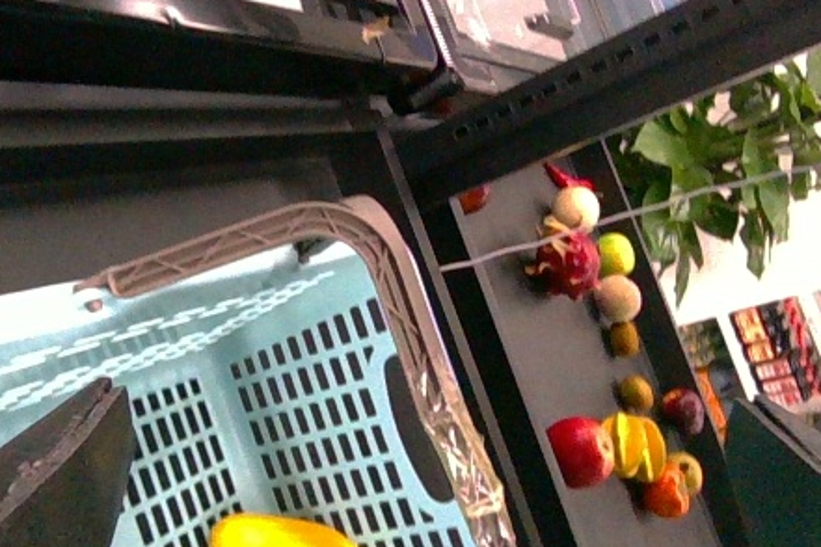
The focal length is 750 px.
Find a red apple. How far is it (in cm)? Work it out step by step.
Pixel: (579, 443)
Edges: (571, 418), (595, 483)
Span in the image = √((595 - 571)² + (483 - 418)²) = 69 px
Real span ≈ 9.0 cm
Distance from the camera = focal length · real span / span in the image = 750 · 9.0 / 69 = 97.8 cm
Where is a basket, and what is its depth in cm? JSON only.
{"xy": [250, 346], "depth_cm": 58.2}
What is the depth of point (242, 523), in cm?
53.7
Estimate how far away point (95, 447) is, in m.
0.088
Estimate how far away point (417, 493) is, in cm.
53.0
